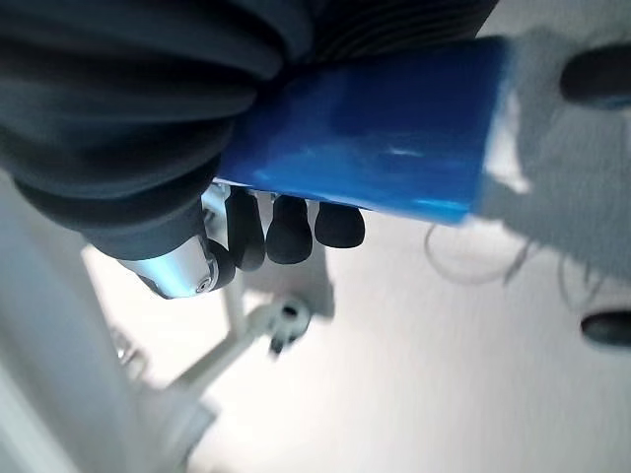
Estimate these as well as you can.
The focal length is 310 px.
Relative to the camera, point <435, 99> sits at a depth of 6.6 centimeters.
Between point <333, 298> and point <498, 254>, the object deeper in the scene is point <333, 298>.
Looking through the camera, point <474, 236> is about 56.3 centimeters away.
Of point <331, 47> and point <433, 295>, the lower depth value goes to point <331, 47>.
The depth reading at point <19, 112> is 4.5 centimeters.
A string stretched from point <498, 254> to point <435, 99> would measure 59.1 centimeters.
